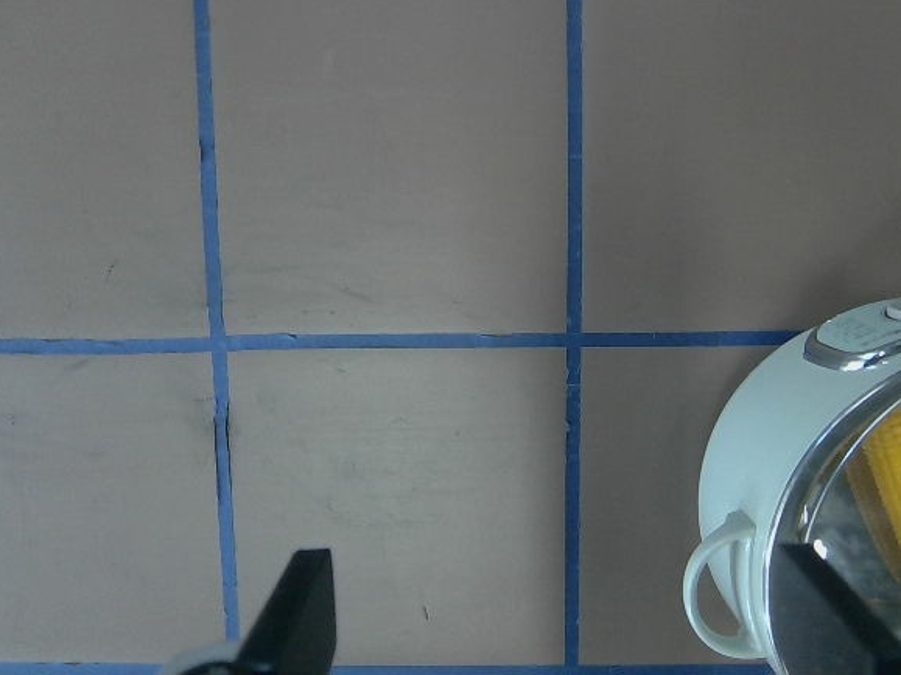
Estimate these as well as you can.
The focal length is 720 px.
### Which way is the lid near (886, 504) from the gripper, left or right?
With respect to the fingers, the lid near (886, 504) is located on the right.

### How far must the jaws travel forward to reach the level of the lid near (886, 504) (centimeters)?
Ignoring sideways offset, the lid near (886, 504) is ahead of the fingertips along the gripper's axis by 25.1 centimeters.

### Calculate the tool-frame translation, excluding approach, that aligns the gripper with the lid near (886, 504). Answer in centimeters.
To center the lid near (886, 504) on the tool axis, the gripper moves 21.8 centimeters right and 8.7 centimeters down.

